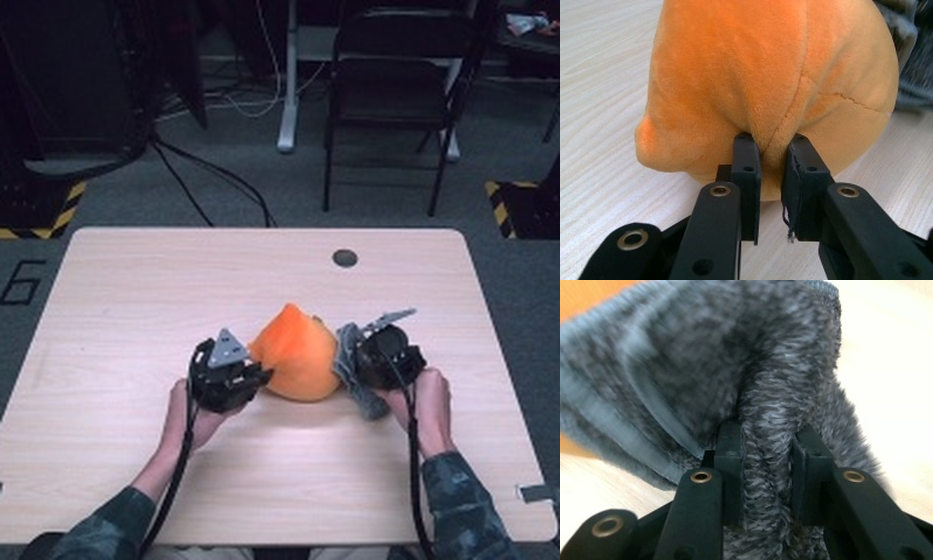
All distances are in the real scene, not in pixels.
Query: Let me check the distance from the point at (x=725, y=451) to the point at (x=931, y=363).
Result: Around 171 mm.
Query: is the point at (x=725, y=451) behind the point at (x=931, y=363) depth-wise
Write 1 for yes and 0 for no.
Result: 0
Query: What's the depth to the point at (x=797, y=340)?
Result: Around 87 mm.
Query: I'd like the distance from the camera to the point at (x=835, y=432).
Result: Around 138 mm.
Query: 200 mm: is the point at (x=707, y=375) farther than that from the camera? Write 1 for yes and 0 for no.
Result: 0
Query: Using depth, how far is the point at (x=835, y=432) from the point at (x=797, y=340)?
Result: Around 69 mm.
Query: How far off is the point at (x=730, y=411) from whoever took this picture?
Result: Around 96 mm.
